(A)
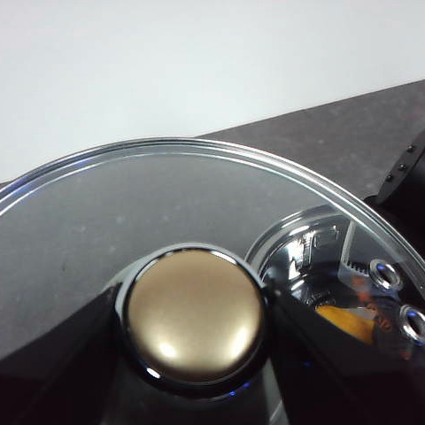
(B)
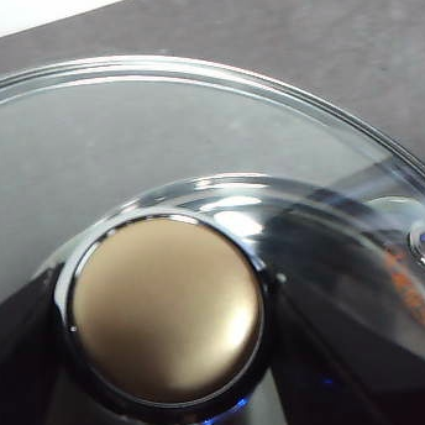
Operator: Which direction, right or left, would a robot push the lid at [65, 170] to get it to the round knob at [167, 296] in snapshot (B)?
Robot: right
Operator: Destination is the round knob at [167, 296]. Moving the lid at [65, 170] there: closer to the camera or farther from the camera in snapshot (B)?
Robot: closer
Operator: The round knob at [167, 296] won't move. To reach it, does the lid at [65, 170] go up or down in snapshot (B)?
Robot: down
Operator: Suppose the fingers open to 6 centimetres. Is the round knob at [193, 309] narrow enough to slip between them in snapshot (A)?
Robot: yes
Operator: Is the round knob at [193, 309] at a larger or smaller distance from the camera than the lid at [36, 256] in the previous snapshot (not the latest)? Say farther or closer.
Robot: closer
